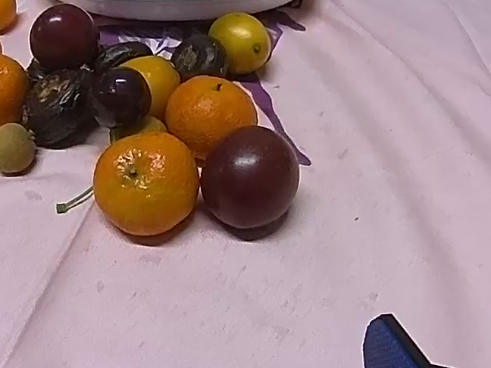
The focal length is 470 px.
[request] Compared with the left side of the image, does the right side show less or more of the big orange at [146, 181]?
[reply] Less
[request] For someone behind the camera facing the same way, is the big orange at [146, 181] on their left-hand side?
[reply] Yes
